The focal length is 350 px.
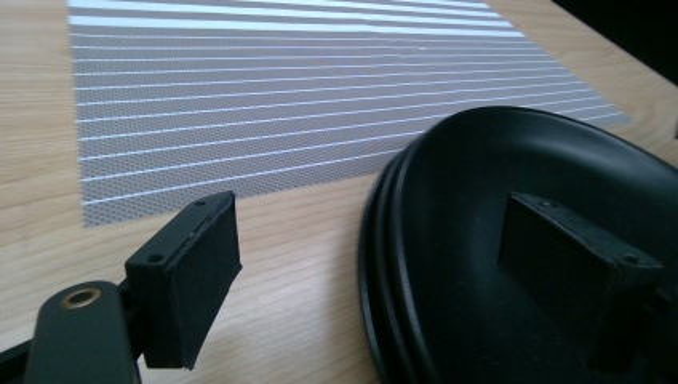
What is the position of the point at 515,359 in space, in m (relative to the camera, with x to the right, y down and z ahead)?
(0.067, 0.063, 0.130)

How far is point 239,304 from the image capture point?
0.14 m

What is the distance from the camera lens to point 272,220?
166 millimetres

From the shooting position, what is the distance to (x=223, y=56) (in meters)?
0.23

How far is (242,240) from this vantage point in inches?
6.11

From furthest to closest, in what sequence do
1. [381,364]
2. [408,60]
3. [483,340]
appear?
[408,60]
[483,340]
[381,364]

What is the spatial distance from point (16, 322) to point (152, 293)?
0.09 meters

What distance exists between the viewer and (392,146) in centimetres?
22.3

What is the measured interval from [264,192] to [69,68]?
0.436 ft

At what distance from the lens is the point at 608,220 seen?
19.2 centimetres

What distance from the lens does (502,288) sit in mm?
152

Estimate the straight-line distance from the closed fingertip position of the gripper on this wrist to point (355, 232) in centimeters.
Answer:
6.2

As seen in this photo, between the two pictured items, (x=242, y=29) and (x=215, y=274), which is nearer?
(x=215, y=274)

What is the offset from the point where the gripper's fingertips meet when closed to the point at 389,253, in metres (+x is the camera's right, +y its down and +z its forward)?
(0.008, 0.014, 0.010)

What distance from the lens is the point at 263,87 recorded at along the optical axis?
0.23 metres

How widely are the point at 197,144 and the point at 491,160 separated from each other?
15.7cm

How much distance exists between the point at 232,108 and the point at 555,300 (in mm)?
186

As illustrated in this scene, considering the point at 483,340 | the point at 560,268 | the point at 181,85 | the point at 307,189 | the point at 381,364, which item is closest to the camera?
the point at 560,268

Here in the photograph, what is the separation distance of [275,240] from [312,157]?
59mm

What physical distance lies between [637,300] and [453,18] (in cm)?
39.6

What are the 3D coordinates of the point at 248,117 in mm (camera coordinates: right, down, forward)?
(-53, -44, 204)

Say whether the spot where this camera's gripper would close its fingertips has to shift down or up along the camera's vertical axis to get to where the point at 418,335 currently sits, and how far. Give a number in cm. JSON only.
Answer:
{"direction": "down", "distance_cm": 3.5}

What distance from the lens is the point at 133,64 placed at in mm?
206

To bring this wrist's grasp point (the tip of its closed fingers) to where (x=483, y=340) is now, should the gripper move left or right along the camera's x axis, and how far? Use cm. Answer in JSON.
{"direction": "right", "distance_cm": 4.8}

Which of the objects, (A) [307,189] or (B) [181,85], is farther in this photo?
(B) [181,85]

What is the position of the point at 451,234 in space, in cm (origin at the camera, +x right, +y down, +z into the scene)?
(5.2, 1.9, 16.0)
